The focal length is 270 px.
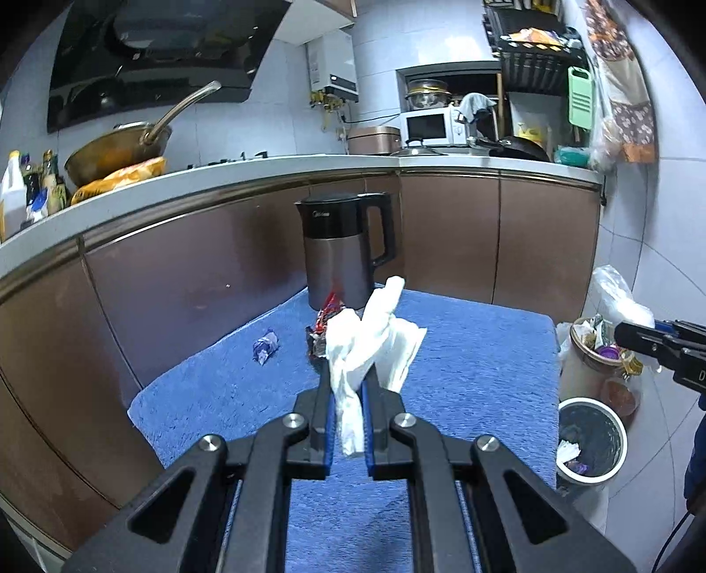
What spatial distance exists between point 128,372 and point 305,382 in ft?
1.075

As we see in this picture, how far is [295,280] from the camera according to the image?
688 mm

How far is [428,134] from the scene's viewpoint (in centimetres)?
138.8

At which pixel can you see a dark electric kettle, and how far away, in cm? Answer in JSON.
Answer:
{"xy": [347, 247], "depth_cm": 53.4}

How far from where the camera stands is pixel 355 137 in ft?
4.500

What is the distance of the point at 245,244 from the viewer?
0.540 meters

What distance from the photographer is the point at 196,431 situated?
299 mm

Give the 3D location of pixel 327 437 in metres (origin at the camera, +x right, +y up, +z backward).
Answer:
(-0.007, -0.042, -0.074)

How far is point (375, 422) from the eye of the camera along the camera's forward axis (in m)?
0.076

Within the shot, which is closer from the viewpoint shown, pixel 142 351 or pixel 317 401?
pixel 317 401

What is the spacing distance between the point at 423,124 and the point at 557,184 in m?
0.946

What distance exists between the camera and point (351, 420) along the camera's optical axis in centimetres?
10.3

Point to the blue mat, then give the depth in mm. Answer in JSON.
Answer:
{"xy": [463, 366], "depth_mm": 380}

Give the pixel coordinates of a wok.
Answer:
(119, 152)

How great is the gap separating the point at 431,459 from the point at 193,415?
390mm

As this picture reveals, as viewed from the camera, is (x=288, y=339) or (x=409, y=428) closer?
(x=409, y=428)

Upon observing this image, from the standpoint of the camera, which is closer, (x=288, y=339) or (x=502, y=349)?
(x=502, y=349)

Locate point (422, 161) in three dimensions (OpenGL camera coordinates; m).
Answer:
(0.312, 0.577, -1.018)

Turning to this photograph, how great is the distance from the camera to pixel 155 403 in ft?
1.096

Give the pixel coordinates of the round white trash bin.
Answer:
[591, 437]

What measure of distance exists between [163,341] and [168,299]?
3.11 inches

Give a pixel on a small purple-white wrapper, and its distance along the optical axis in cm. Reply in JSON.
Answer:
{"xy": [266, 346], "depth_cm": 44.6}

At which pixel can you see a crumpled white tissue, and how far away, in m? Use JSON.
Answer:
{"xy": [371, 340], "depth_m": 0.120}
